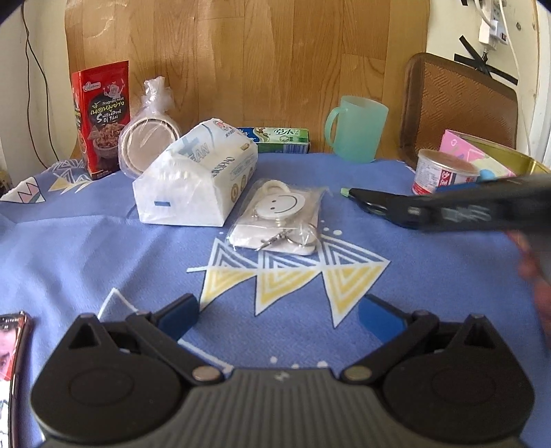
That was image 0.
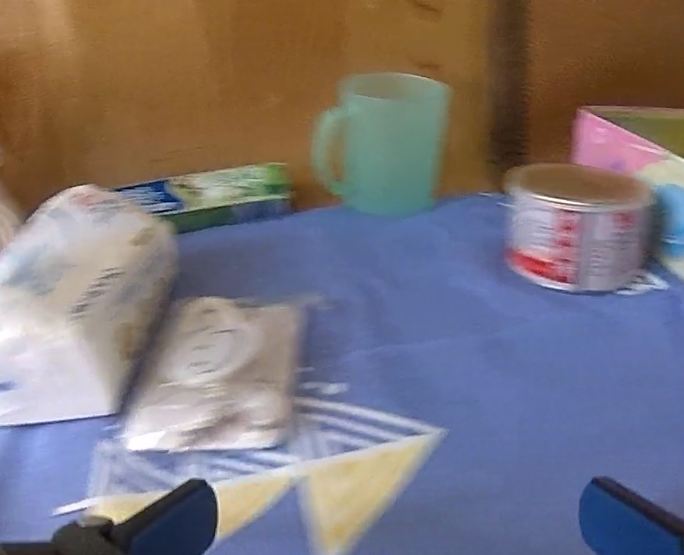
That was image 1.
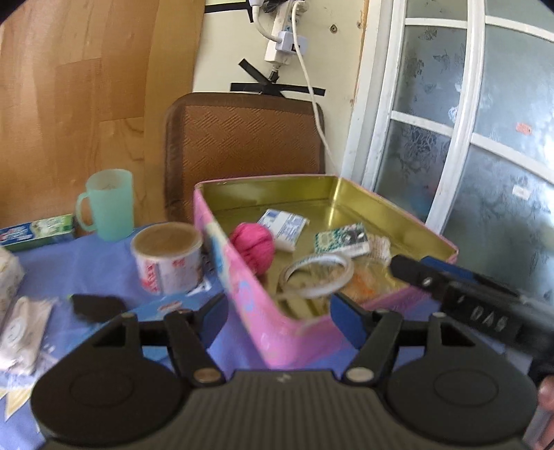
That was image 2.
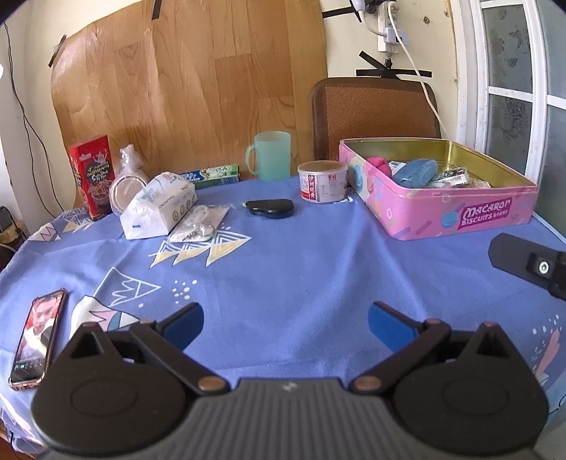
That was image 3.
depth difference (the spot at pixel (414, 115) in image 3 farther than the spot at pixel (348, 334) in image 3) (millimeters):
373
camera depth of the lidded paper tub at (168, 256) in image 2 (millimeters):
253
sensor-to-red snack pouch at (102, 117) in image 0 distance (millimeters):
293
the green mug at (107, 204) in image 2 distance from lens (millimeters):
325
